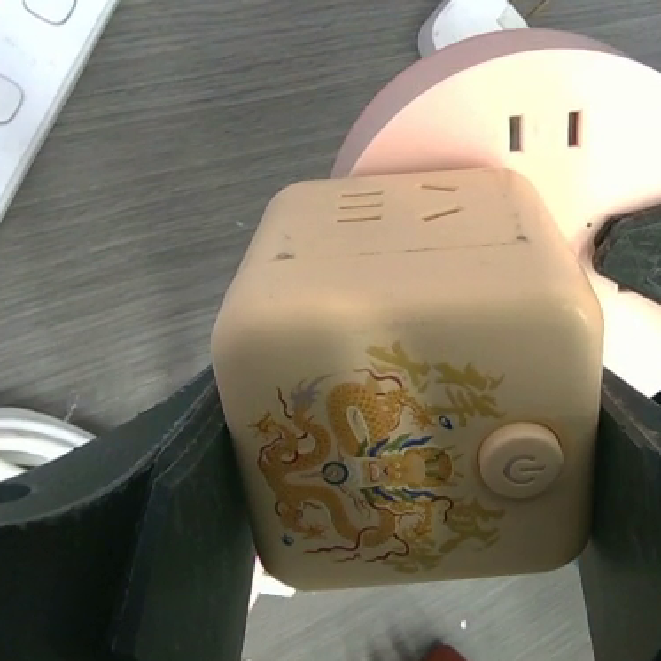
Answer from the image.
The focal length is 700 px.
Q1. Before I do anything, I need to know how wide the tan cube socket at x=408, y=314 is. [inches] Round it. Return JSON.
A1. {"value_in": 2}

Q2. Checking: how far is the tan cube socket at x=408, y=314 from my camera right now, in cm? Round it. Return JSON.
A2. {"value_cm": 9}

